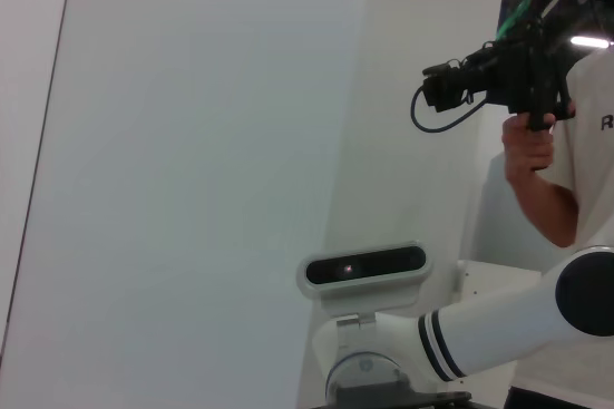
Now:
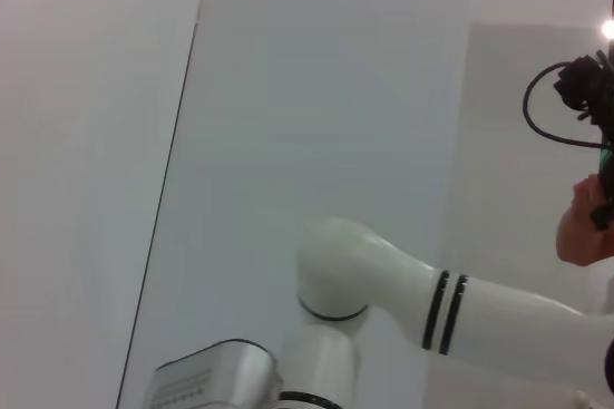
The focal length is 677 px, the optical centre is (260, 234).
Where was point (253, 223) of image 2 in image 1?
[157, 86]
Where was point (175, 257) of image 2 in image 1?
[74, 120]
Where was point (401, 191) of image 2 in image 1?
[308, 58]
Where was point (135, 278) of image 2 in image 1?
[31, 140]
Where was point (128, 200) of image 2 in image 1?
[21, 54]
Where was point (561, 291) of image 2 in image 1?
[448, 168]
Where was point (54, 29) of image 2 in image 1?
out of view
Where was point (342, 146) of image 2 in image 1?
[251, 8]
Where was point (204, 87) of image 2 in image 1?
out of view
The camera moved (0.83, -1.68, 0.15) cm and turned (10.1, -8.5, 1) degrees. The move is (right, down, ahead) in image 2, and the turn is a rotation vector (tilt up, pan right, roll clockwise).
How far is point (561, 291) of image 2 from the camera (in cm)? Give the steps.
In image 1: (448, 168)
Lens distortion: small
Corrected for the turn = (448, 168) rotated by (-10.1, 8.5, -1) degrees = (561, 283)
Shift in y = 283 - 291 = -8 px, too small to triangulate
Depth ≈ 166.4 cm
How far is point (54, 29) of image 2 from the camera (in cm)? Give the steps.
In image 1: out of view, so can't triangulate
Depth ≈ 68.7 cm
